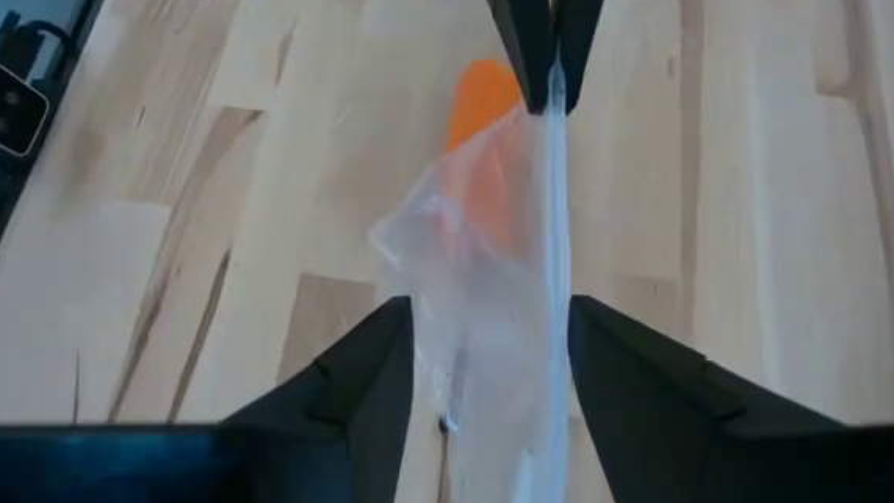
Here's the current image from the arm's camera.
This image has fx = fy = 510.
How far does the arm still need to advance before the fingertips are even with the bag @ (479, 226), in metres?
0.163

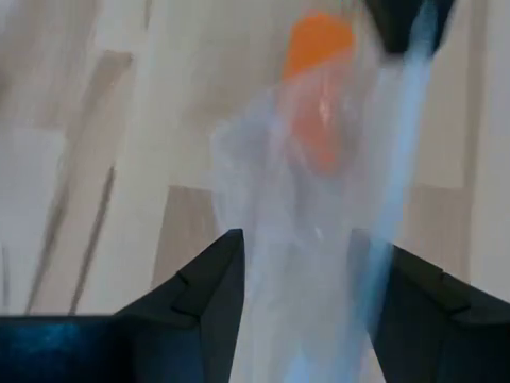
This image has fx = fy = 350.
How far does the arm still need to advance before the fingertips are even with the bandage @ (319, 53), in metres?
0.202

